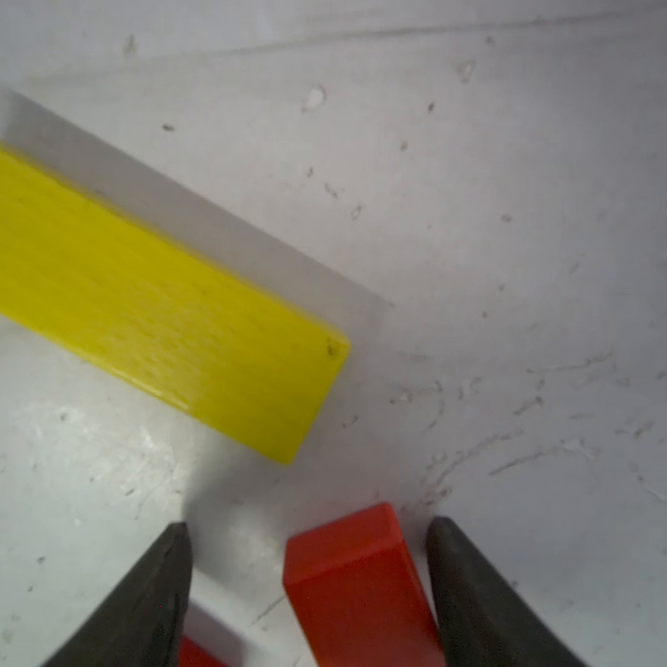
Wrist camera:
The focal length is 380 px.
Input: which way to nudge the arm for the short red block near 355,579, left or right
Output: Right
